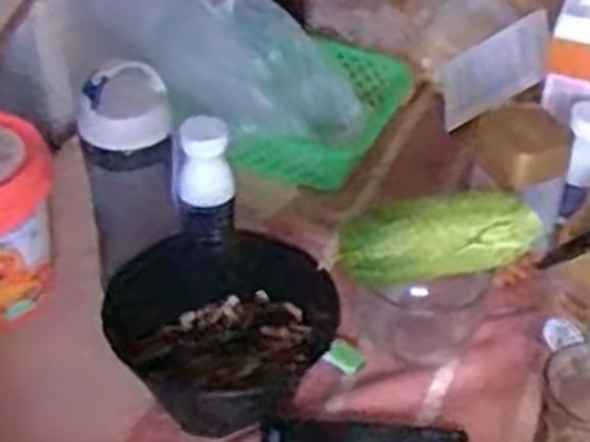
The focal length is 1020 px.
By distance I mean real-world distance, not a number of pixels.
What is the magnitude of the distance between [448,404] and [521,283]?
14.7cm

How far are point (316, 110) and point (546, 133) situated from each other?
275 mm

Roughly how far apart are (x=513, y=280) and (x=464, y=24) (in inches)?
13.33

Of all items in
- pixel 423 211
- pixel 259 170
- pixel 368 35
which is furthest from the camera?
pixel 368 35

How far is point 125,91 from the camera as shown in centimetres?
71.6

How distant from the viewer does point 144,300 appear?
0.766 metres

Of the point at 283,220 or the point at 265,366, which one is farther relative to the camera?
the point at 283,220

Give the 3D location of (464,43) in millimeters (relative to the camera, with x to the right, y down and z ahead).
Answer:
(177, -185, 1064)

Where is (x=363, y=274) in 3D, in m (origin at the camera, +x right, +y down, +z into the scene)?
(0.049, 0.038, 0.721)

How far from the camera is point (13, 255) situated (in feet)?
2.483

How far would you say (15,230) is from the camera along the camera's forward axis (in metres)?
0.748

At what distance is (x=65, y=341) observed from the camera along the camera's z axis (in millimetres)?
812

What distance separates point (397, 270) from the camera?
720 mm

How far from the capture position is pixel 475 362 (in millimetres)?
781

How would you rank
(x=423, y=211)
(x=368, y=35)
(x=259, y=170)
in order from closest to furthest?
(x=423, y=211) → (x=259, y=170) → (x=368, y=35)

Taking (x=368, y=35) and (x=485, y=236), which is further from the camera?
(x=368, y=35)

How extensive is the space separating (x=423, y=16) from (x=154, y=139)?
1.586 feet

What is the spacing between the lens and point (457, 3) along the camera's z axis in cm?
108.2

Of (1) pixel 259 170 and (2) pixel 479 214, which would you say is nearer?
(2) pixel 479 214

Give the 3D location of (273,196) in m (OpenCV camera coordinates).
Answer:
(-0.020, -0.022, 0.927)

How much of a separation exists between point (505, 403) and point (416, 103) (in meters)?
0.389

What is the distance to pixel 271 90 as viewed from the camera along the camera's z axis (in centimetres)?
100.6

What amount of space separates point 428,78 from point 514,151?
0.310m
